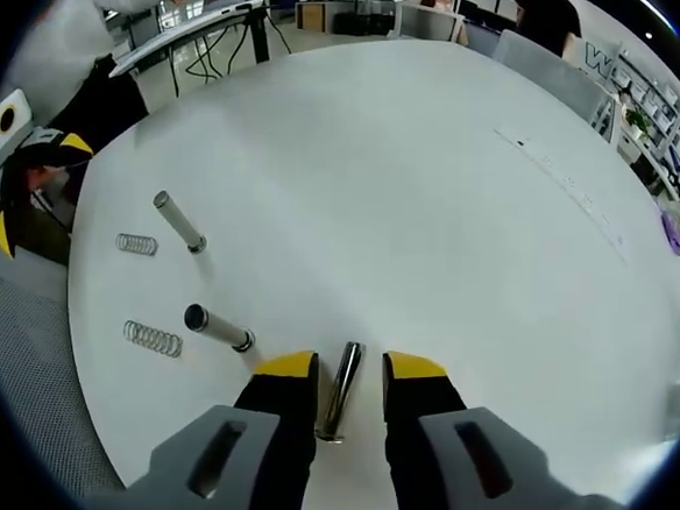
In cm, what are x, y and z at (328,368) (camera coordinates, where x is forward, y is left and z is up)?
(13.3, 0.7, -6.6)

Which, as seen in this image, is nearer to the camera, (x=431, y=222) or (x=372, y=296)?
(x=372, y=296)

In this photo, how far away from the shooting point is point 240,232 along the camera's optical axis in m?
0.179

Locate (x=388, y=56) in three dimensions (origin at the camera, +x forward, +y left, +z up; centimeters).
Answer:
(41.3, -10.8, 44.5)

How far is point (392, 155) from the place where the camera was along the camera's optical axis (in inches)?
8.75

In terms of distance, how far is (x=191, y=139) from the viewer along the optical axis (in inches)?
9.88

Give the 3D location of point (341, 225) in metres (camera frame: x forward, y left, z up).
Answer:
(0.182, -0.001, 0.022)

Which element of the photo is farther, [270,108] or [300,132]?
[270,108]

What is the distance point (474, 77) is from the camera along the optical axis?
390 mm

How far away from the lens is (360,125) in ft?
0.817

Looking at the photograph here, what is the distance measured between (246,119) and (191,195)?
0.436ft

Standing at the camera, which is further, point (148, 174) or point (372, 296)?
point (148, 174)

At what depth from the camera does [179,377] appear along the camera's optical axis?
0.125m

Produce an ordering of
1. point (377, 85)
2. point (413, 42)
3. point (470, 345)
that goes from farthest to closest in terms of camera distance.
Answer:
1. point (413, 42)
2. point (377, 85)
3. point (470, 345)

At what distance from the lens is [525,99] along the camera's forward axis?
369mm

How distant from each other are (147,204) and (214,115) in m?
0.166

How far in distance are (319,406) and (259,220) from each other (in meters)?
0.140

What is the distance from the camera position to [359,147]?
228 millimetres

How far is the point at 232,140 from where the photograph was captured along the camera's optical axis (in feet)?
0.790

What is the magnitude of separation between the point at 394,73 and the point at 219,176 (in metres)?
0.353

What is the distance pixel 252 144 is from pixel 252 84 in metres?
0.205

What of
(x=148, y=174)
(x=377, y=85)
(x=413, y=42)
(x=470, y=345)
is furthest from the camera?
(x=413, y=42)

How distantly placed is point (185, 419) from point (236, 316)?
85mm
